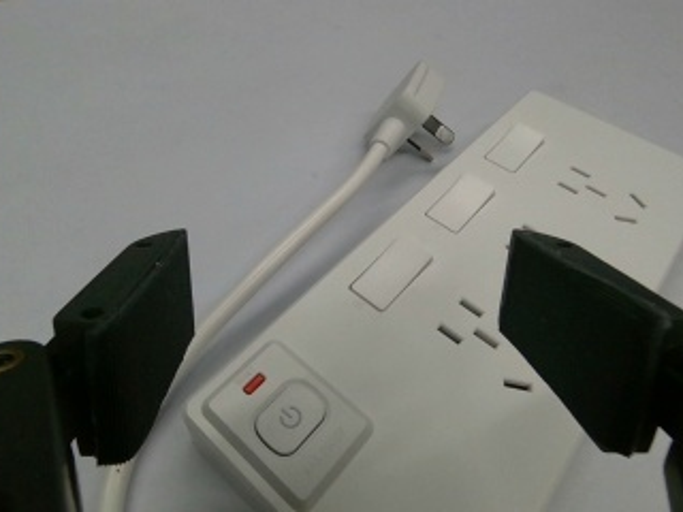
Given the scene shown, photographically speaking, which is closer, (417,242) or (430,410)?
(430,410)

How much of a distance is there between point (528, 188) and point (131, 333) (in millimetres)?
160

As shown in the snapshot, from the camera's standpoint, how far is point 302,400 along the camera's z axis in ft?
0.409

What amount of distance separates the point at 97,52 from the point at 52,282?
16.3 centimetres

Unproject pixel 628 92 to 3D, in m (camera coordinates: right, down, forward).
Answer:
(0.167, -0.095, 0.277)

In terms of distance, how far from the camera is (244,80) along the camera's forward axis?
259 mm

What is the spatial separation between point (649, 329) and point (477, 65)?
25.1 centimetres

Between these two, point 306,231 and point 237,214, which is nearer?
point 306,231

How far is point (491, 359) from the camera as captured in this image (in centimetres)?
14.0

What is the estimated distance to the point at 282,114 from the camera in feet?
0.794

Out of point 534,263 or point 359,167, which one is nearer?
point 534,263

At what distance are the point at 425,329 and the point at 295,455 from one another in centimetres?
5.4

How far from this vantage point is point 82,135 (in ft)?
0.725

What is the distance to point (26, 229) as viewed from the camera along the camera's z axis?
0.605 ft

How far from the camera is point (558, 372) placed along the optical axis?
0.088 meters

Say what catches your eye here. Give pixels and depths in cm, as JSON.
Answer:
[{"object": "flat white plug", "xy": [415, 101], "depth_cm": 20.0}, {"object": "power strip", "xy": [551, 180], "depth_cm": 19.0}, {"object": "grey power button", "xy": [289, 417], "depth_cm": 12.2}]

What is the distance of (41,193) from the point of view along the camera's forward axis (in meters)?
0.197

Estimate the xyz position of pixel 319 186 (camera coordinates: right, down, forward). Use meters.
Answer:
(-0.011, -0.032, 0.212)
